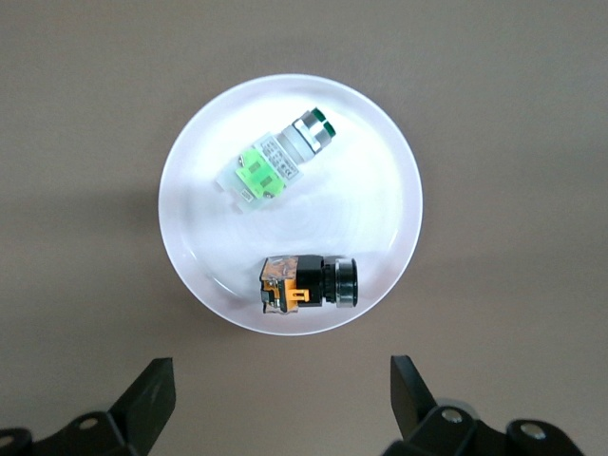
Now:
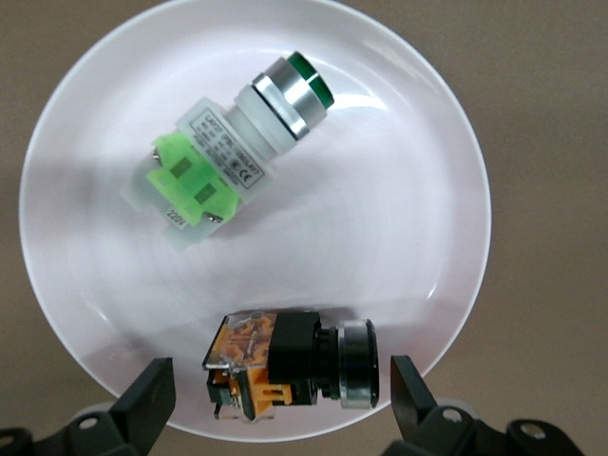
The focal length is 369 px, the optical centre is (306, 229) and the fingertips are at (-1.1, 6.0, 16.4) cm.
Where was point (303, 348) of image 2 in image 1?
[315, 270]
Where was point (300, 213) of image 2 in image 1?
[314, 196]
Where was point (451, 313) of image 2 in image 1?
[399, 262]
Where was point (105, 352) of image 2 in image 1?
[195, 277]
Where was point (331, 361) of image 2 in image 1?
[331, 278]
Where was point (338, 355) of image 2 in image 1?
[335, 275]
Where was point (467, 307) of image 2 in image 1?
[408, 257]
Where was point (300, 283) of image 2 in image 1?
[312, 240]
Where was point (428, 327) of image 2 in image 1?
[386, 269]
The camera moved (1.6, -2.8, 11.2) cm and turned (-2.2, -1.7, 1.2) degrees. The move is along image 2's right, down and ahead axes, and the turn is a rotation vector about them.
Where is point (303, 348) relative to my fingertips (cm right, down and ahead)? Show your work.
In image 1: (315, 270)
Lens distortion: small
With the camera's turn undone = (315, 270) rotated by (2.2, 1.7, -1.2) degrees = (327, 255)
Shift in y = 255 − 348 = -93 px
Pixels from centre = 255 − 229 = 26 px
Depth = (focal length × move down − pixels from centre × move ahead) / shift = (369 × (-2.8) − 26 × 11.2) / (-93) = (-1033.2 − 291.2) / (-93) = -1324.4 / (-93) = 14.2 cm
Right of the camera = (x − centre x) × depth / focal length = (303 − 306) × 14.2 / 369 = -0.1 cm
Down from the camera = (y − centre y) × depth / focal length = (348 − 229) × 14.2 / 369 = 4.6 cm
Offset = (right, down, depth) − fingertips = (-0.1, 4.6, 14.2) − (-1.1, 6.0, 16.4) = (1.0, -1.4, -2.2) cm
Would the fingertips close on that exact spot? maybe
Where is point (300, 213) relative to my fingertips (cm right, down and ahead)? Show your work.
In image 1: (314, 196)
Lens distortion: small
With the camera's turn undone = (314, 196) rotated by (2.2, 1.7, -1.2) degrees = (324, 181)
Shift in y = 181 − 213 = -32 px
Pixels from centre = 181 − 229 = -48 px
Depth = (focal length × move down − pixels from centre × move ahead) / shift = (369 × (-2.8) − (-48) × 11.2) / (-32) = (-1033.2 − (-537.6)) / (-32) = -495.6 / (-32) = 15.5 cm
Right of the camera = (x − centre x) × depth / focal length = (300 − 306) × 15.5 / 369 = -0.3 cm
Down from the camera = (y − centre y) × depth / focal length = (213 − 229) × 15.5 / 369 = -0.7 cm
Offset = (right, down, depth) − fingertips = (-0.3, -0.7, 15.5) − (-1.1, 6.0, 16.4) = (0.8, -6.7, -0.9) cm
Would the fingertips close on that exact spot? no
